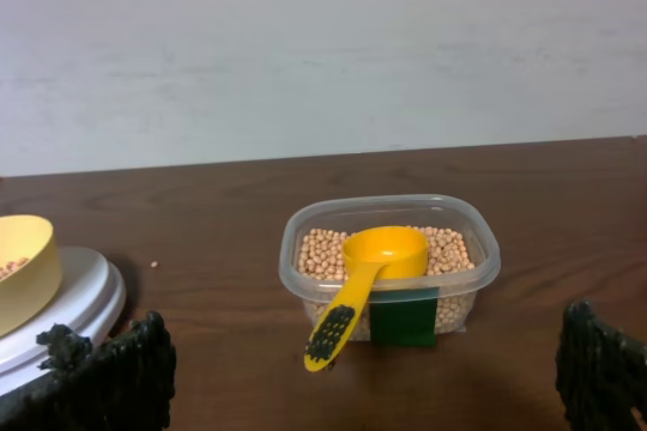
the white scale at (x=85, y=307) left or right of hand = left
gripper tip distance to the container at (x=354, y=214) (centimeters) = 25
approach-axis distance from the gripper tips to the white scale at (x=85, y=307) (centimeters) = 17
range to the yellow scoop at (x=386, y=250) from gripper tips (centimeters) = 21
